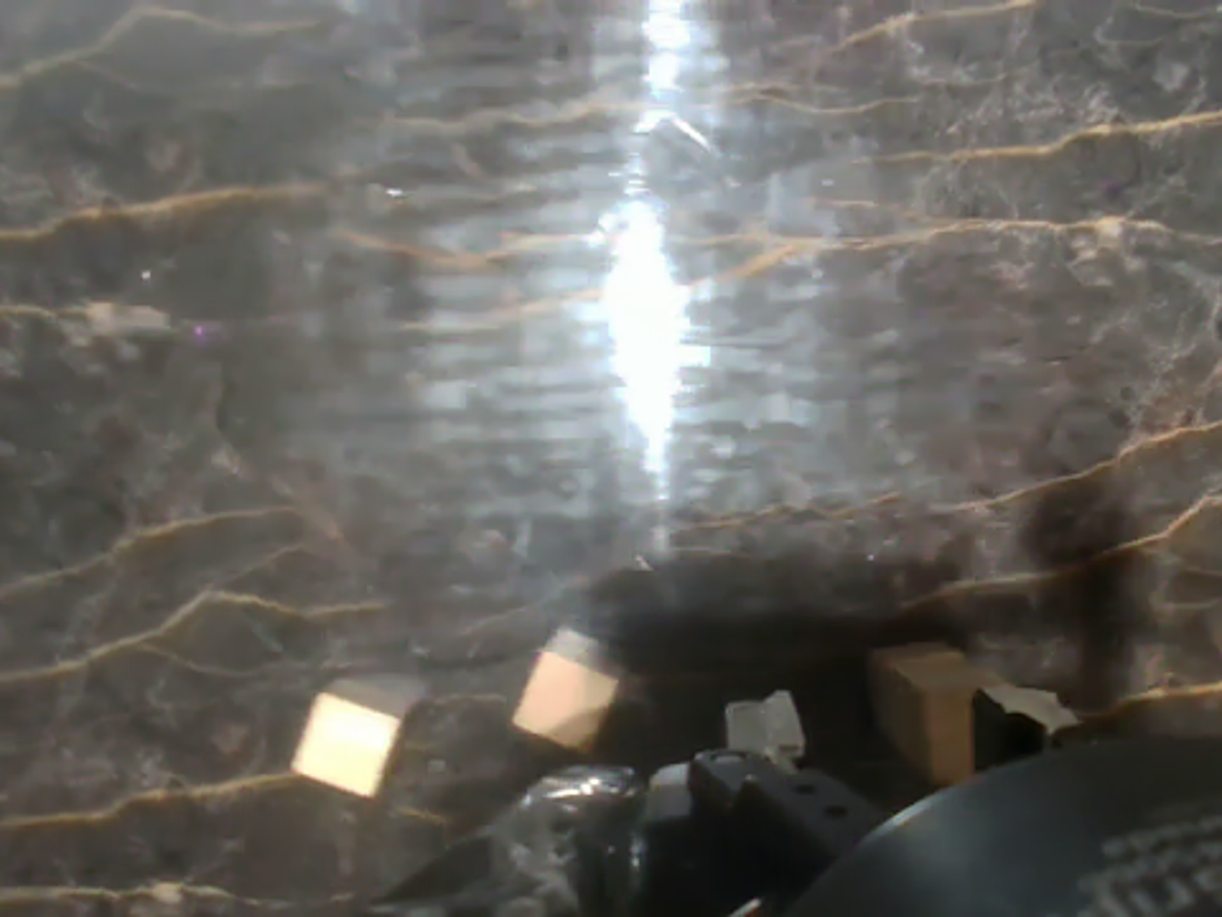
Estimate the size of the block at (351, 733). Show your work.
Actual span ~ 3.1 cm
Edge pixels: (328, 784), (379, 675)
Apparent span = sqrt((379 - 328)**2 + (784 - 675)**2) = 120 px
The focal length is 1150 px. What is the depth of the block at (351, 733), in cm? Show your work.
Depth = focal length * actual span / apparent span = 1150 * 3.1 / 120 = 29.7 cm
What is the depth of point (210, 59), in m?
0.29
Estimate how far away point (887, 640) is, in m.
0.30
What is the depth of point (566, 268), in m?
0.29
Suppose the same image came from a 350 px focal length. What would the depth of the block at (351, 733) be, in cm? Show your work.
Depth = focal length * actual span / apparent span = 350 * 3.1 / 120 = 9.0 cm
